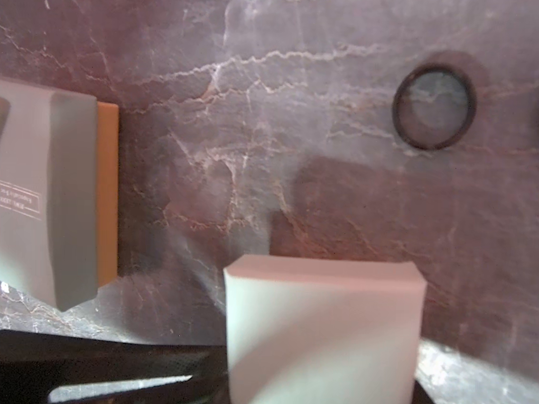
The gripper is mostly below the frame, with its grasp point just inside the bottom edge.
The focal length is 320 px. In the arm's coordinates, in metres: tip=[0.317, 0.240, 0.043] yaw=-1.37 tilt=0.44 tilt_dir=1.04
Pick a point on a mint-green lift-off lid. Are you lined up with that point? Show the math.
Mint-green lift-off lid: pixel (322, 336)
Going straight down, the gripper lands at: (315, 402)
Error right in the image ~ 0.005 m
Error up in the image ~ 0.025 m
Image right, in the arm's axes = (cos(yaw), sin(yaw)) = (cos(-1.37), sin(-1.37)) = (0.199, -0.980)
Image up, in the arm's axes = (-sin(yaw), cos(yaw)) = (0.980, 0.199)
Move = error right * image right + error up * image up = 0.005 * (0.199, -0.980) + 0.025 * (0.980, 0.199) = (0.025, 0.000) m
Target = tip + move = (0.317, 0.240) + (0.025, 0.000) = (0.342, 0.240) m
Length of the move = sqrt(0.025**2 + 0.000**2) = 0.025 m
Lined up (within 0.02 m)? 0.025 >= 0.02, so no
